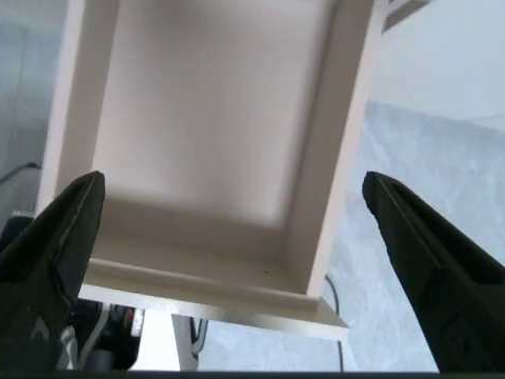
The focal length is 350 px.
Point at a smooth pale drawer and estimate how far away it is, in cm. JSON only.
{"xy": [213, 137], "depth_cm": 55.6}
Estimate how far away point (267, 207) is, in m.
0.57
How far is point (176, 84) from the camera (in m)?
0.54
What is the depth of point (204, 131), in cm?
55.4
